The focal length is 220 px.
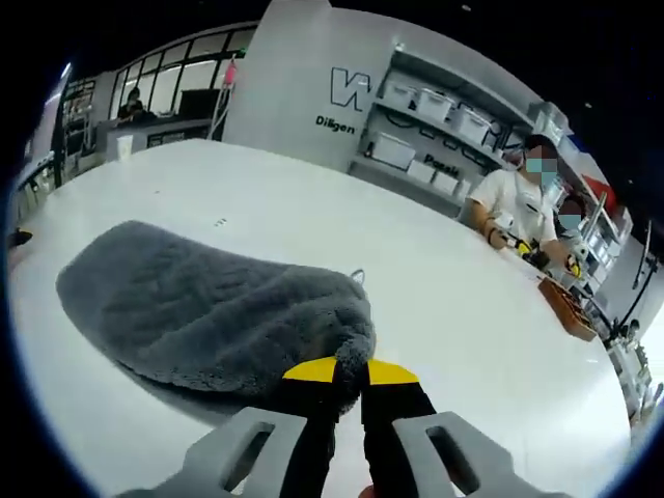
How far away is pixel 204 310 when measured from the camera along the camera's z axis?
0.517ft

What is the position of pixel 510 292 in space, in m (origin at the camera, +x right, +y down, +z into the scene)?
(0.457, 0.087, 0.468)

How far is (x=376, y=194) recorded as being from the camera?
72.8 centimetres

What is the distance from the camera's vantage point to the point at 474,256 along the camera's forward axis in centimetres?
57.0

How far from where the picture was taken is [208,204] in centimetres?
34.9

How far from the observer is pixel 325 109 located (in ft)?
6.843

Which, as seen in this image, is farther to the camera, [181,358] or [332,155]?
[332,155]

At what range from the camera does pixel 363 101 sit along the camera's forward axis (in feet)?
6.491

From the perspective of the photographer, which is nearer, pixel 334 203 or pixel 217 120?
pixel 334 203

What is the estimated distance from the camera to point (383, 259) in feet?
1.240

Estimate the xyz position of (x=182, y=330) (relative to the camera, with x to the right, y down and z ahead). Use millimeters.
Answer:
(-131, 57, 137)

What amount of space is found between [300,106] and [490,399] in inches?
110.60

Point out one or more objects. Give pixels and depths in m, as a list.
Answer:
- grey towel [197,311]: 0.156 m
- white table [436,311]: 0.305 m
- seated person [510,223]: 0.698 m

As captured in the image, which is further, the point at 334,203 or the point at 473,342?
the point at 334,203

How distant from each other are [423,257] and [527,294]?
436 millimetres

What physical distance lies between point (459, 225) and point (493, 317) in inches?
22.52

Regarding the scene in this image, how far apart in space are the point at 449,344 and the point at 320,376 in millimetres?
235

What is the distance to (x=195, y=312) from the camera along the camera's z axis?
0.508 feet
